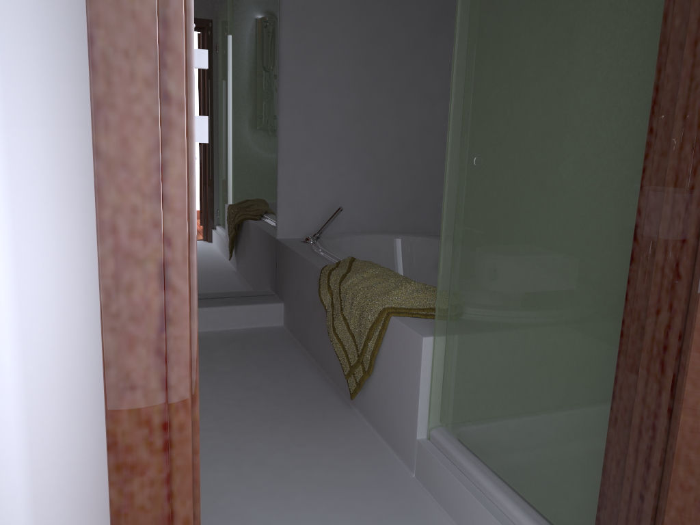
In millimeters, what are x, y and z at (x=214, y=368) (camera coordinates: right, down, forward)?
(-598, 468, 2684)

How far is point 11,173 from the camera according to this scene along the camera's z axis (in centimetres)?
56

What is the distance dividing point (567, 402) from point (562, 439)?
0.09m

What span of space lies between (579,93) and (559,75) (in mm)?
79

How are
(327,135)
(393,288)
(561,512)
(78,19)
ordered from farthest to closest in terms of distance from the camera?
1. (327,135)
2. (393,288)
3. (561,512)
4. (78,19)

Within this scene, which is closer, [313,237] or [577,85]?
[577,85]

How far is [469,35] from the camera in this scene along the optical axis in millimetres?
1604

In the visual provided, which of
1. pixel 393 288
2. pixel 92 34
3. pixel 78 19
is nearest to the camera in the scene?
pixel 92 34

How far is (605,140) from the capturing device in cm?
118

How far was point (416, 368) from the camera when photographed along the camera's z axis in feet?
6.02

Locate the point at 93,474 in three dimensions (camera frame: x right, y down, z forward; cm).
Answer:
(-27, 22, 64)

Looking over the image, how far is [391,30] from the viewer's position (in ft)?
11.1

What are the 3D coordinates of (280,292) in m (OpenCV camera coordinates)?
(-0.38, 0.16, 3.36)

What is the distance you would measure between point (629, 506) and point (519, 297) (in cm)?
56

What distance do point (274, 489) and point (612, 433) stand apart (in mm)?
1058

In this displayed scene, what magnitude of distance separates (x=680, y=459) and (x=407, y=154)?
9.41 ft

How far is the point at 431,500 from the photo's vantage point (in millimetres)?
1755

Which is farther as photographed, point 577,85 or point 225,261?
point 225,261

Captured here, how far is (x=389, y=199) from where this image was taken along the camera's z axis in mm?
3604

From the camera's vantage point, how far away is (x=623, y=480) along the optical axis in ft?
3.39

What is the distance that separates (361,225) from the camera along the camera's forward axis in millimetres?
3573

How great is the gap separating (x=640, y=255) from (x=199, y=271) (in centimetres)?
262

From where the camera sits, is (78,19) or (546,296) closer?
(78,19)
